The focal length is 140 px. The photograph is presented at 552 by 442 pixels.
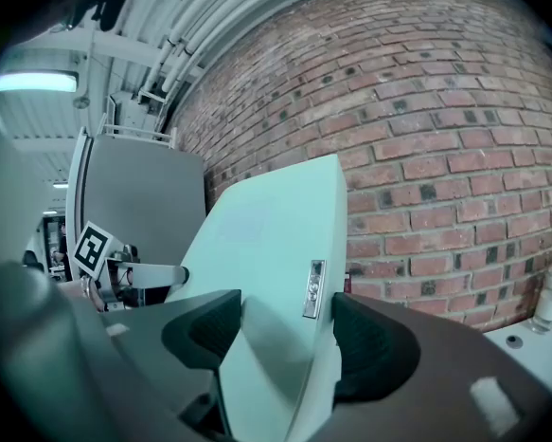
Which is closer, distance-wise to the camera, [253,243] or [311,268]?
[311,268]

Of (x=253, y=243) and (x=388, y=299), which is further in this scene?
(x=388, y=299)

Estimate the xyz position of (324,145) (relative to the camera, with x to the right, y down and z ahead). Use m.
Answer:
(0.134, -0.214, 0.363)

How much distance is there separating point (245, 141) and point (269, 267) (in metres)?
0.592

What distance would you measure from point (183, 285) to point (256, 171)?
1.512 ft

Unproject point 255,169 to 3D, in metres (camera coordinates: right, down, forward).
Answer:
(-0.080, -0.196, 0.524)

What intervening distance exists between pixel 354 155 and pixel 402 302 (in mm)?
401

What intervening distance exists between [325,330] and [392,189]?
13.65 inches

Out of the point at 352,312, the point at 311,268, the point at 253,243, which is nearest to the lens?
the point at 352,312

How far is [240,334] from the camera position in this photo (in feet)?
0.273

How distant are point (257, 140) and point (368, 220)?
47.8cm

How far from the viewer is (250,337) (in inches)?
3.09

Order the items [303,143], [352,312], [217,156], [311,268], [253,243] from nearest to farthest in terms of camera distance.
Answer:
[352,312] → [311,268] → [253,243] → [303,143] → [217,156]

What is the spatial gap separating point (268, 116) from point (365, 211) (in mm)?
478

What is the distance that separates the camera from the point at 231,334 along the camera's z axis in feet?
0.251

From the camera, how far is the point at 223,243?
0.429 ft

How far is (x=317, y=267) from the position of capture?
0.083 m

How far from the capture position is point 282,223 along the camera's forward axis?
109 millimetres

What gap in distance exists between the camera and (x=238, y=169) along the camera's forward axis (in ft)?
1.909

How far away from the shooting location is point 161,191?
0.473 m

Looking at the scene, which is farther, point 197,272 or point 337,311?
point 197,272

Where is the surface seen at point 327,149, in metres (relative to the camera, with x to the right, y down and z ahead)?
(0.140, -0.201, 0.359)

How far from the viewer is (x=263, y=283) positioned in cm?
9.6
